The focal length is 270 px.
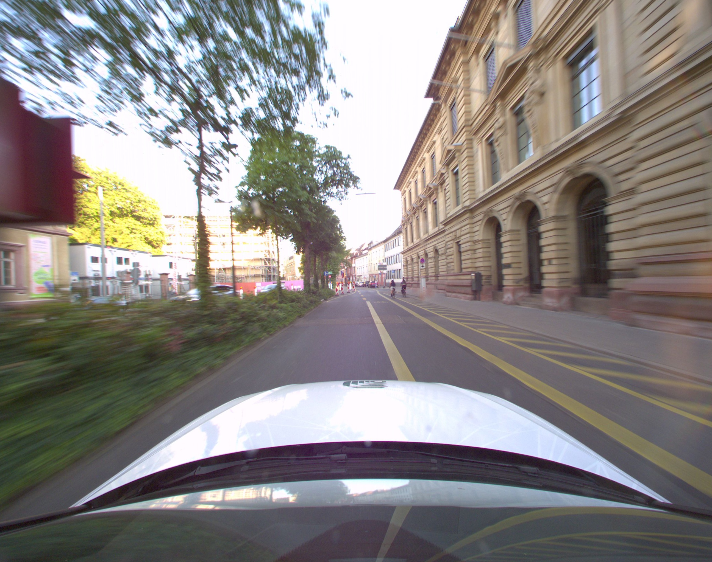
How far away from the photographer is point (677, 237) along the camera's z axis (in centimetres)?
602

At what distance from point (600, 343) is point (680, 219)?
10.9ft

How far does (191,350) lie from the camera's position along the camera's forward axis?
4798mm

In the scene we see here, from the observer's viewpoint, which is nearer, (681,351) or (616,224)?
(681,351)

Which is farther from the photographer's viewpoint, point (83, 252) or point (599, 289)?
point (83, 252)

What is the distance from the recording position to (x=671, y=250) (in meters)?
6.22

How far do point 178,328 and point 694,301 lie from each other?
33.6ft

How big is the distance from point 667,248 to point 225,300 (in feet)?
35.9

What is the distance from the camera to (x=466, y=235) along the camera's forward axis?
17090 mm

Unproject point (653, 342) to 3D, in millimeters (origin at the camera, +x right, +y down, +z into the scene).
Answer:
(6134, 1307, 5585)

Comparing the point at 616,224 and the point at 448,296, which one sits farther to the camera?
the point at 448,296

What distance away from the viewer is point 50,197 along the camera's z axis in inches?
118

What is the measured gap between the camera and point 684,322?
19.2 feet

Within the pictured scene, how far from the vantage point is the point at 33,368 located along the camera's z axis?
8.22 feet

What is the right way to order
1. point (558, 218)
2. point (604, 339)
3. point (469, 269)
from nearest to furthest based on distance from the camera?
point (604, 339) < point (558, 218) < point (469, 269)

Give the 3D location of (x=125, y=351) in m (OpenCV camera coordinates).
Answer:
(-3.16, 0.95, 3.57)

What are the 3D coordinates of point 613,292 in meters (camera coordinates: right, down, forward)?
(7.44, 0.38, 7.84)

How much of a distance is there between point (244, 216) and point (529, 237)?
15.6 meters

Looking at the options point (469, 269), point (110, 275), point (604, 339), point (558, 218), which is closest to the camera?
point (604, 339)

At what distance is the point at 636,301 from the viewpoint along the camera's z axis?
22.4 ft

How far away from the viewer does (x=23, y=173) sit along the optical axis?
2.69 m

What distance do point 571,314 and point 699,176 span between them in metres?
4.83

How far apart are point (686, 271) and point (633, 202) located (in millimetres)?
2062
